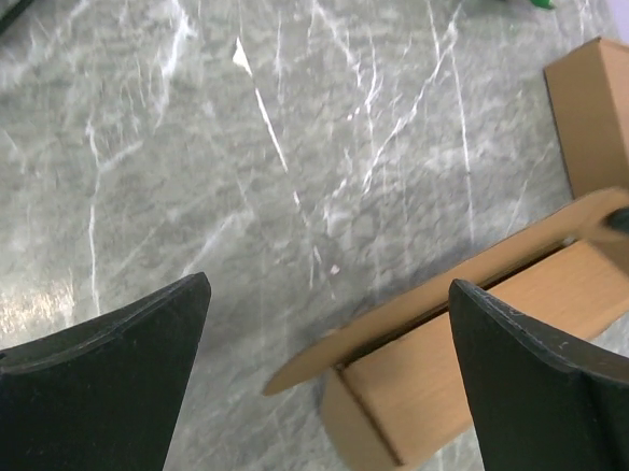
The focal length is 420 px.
<question>Tell me the gap between the fingertips and the box seen at (616, 95). In inches, please. No need to be exact. Number only.</question>
<answer>17</answer>
